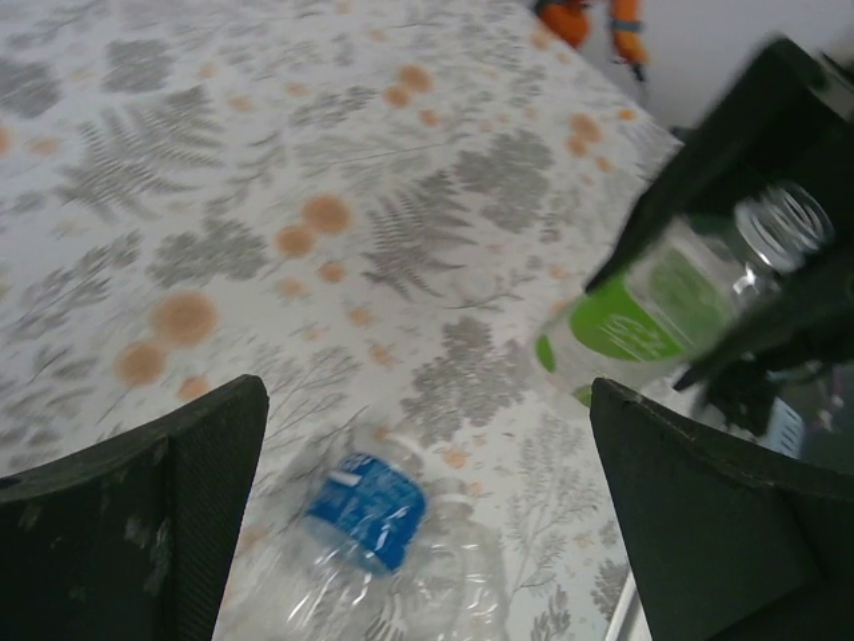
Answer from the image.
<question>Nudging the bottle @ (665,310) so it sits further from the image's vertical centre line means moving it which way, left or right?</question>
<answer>right</answer>
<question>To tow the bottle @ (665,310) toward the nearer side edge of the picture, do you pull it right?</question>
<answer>yes</answer>
